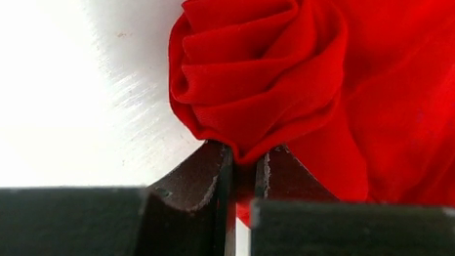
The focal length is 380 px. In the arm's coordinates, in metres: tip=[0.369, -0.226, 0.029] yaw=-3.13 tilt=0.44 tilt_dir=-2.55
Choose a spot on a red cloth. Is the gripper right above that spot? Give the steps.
Red cloth: at (392, 36)
Spot straight below the gripper: (243, 103)
Offset right in the picture ≈ 0.063 m
Offset up in the picture ≈ 0.023 m
Picture right, in the arm's axes = (cos(yaw), sin(yaw)) = (cos(-3.13), sin(-3.13)) = (-1.000, -0.012)
Picture up, in the arm's axes = (-sin(yaw), cos(yaw)) = (0.012, -1.000)
Move = offset right × picture right + offset up × picture up = 0.063 × (-1.000, -0.012) + 0.023 × (0.012, -1.000) = (-0.063, -0.024) m
New position = tip + move = (0.369, -0.226) + (-0.063, -0.024) = (0.306, -0.250) m
Length of the move = √((-0.063)² + (-0.024)²) = 0.067 m
Lined up (within 0.02 m)? 0.067 ≥ 0.02, so no
